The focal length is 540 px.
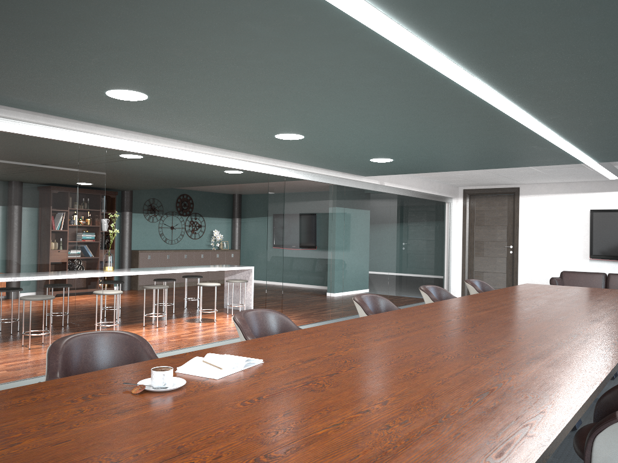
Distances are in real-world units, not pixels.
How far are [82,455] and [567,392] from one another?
1.41 meters

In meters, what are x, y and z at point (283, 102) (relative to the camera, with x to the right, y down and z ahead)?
(-0.16, -0.82, 3.42)

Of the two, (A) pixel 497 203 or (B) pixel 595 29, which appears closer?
(B) pixel 595 29

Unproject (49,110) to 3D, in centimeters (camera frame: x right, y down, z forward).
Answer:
(-182, -85, 376)

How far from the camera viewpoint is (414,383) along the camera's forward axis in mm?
1748

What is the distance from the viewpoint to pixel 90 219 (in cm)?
432

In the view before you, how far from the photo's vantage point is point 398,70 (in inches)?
107

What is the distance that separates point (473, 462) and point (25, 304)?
368cm

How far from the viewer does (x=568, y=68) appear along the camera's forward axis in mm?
2623

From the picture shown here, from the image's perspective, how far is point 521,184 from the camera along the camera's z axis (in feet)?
31.2

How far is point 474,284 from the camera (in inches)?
217

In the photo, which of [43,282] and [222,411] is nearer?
[222,411]

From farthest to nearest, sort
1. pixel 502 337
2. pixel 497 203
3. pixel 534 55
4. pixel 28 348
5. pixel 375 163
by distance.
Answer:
1. pixel 497 203
2. pixel 375 163
3. pixel 28 348
4. pixel 502 337
5. pixel 534 55

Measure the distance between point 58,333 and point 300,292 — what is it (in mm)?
3019

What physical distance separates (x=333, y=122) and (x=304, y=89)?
0.89 metres

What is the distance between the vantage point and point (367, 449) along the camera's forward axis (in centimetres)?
120

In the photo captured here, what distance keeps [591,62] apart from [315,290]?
4.67m

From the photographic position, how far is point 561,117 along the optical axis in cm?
367

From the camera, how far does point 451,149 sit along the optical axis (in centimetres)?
507

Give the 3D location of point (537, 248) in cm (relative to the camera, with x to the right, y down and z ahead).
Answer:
(400, 29, 937)

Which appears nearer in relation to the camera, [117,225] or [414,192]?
[414,192]

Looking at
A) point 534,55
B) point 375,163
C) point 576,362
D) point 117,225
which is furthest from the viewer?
point 117,225

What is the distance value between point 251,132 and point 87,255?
1.66 metres
